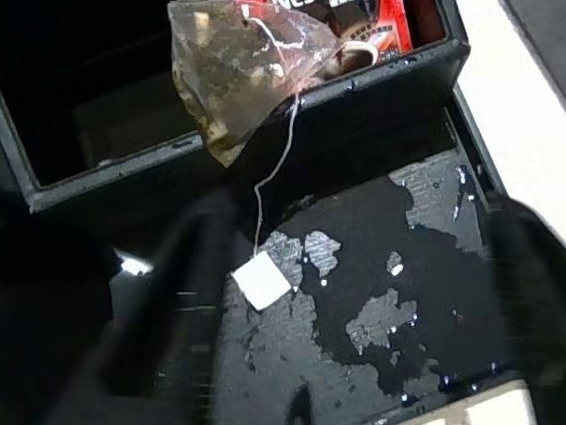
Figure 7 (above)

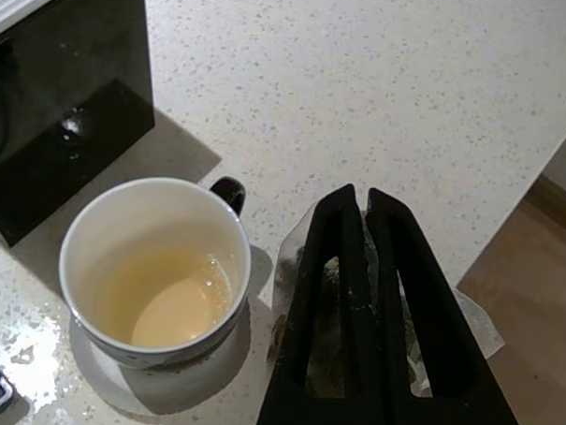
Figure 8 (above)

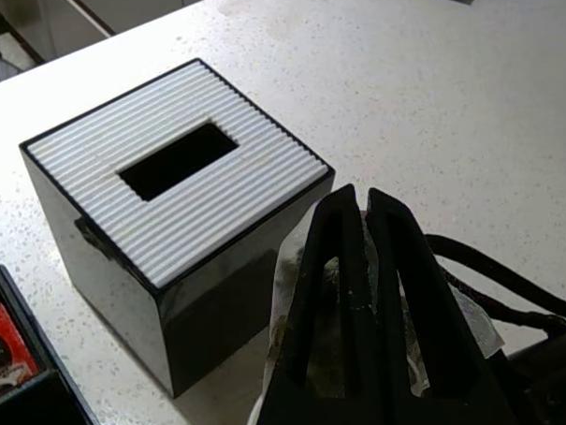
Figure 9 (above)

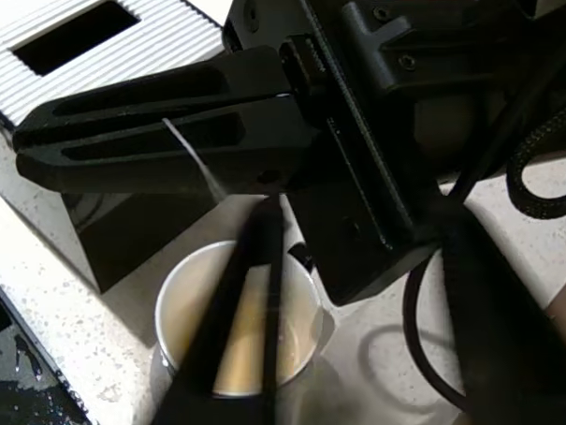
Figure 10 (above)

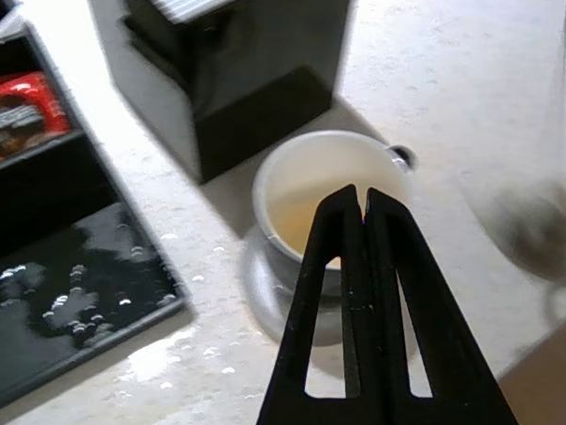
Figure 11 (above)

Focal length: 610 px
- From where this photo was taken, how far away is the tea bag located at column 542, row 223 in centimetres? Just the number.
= 44.7
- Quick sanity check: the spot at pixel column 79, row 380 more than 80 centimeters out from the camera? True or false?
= False.
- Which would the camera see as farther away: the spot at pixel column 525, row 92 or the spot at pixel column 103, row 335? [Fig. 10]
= spot at pixel column 103, row 335
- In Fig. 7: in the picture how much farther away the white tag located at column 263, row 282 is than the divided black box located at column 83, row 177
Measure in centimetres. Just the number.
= 4.6
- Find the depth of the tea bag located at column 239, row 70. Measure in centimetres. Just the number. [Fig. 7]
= 19.6
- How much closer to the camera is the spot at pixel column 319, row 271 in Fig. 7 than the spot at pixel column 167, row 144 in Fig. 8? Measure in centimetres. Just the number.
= 18.0
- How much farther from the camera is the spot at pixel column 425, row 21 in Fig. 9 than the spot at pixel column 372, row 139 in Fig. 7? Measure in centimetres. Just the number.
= 46.5
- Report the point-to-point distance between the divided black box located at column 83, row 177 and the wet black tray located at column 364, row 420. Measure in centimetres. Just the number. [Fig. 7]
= 14.3
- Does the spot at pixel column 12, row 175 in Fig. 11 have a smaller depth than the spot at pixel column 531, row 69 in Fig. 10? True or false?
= False.
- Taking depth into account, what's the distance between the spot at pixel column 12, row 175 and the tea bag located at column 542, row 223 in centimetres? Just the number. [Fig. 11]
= 36.8
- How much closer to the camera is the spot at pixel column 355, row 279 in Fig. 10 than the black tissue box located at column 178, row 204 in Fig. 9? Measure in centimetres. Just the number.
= 16.7
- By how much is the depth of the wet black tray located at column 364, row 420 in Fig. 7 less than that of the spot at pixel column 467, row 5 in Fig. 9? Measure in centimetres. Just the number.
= 51.0
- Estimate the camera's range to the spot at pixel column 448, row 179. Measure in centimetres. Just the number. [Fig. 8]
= 45.1
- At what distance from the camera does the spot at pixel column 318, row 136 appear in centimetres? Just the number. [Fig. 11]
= 35.9
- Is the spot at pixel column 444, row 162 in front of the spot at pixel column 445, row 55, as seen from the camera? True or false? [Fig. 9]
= True.
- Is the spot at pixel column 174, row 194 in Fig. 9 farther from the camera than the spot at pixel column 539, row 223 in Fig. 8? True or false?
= False.
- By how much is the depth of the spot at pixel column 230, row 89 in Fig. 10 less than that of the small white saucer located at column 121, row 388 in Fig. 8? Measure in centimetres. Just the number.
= 18.2
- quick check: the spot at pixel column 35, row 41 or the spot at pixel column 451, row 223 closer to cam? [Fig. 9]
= spot at pixel column 451, row 223
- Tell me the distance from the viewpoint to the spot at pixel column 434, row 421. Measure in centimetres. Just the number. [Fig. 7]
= 24.8
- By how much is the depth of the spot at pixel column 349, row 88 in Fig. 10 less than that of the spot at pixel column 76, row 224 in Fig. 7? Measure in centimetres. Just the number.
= 6.3
